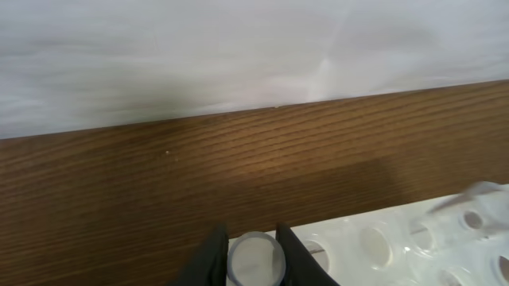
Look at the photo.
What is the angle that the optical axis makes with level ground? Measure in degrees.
57
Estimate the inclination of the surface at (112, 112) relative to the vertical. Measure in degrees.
3
